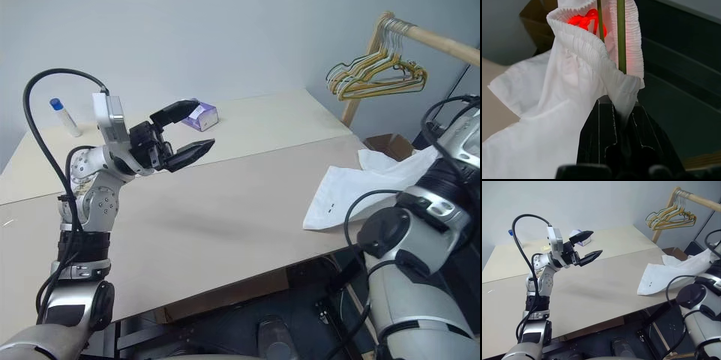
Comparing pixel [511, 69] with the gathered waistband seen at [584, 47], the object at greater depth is pixel [511, 69].
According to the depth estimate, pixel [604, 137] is 6.1 cm from the camera.
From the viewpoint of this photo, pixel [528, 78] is 36.9 cm away.
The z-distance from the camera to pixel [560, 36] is 12.7 cm.
